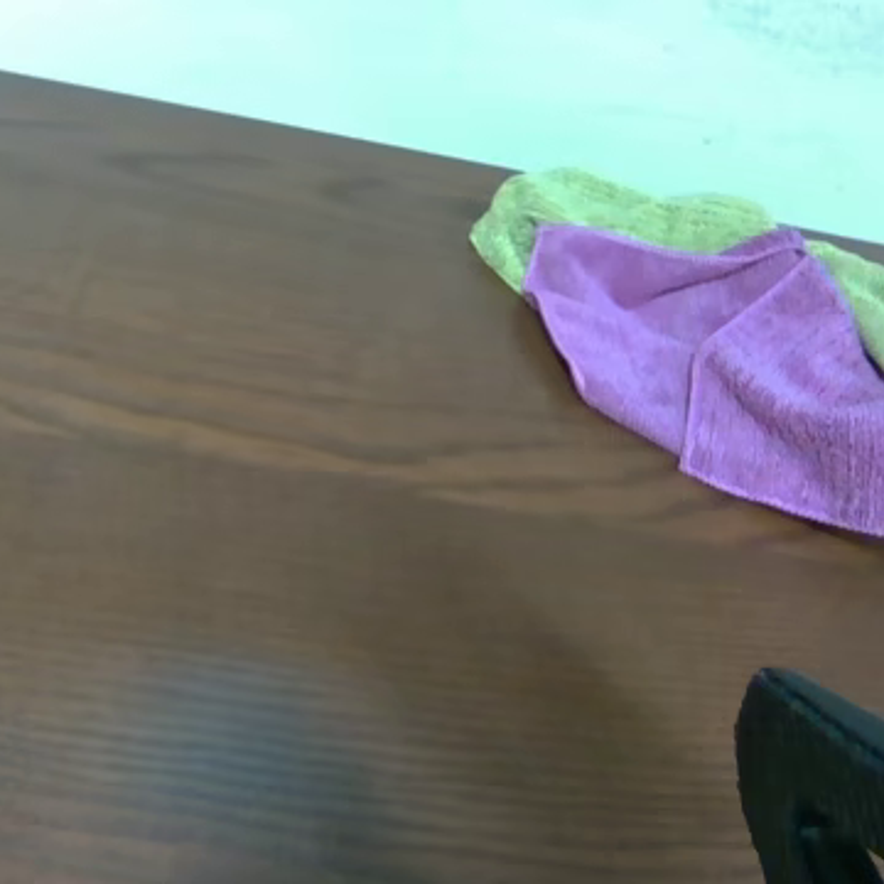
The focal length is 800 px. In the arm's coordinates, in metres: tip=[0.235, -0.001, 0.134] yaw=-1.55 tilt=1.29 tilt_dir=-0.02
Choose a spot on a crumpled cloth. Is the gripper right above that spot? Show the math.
Crumpled cloth: pixel (769, 369)
Going straight down, the gripper lands: below the image
Error right in the image ≈ 0.218 m
Error up in the image ≈ 0.260 m
Image right, in the arm's axes = (cos(yaw), sin(yaw)) = (cos(-1.55), sin(-1.55)) = (0.021, -1.000)
Image up, in the arm's axes = (-sin(yaw), cos(yaw)) = (1.000, 0.021)
Move = error right × image right + error up × image up = 0.218 × (0.021, -1.000) + 0.260 × (1.000, 0.021) = (0.265, -0.213) m
Goal = tip + move = (0.235, -0.001) + (0.265, -0.213) = (0.500, -0.214) m
Distance to move = √(0.265² + (-0.213)²) = 0.340 m
Lined up (within 0.02 m)? 0.340 ≥ 0.02, so no
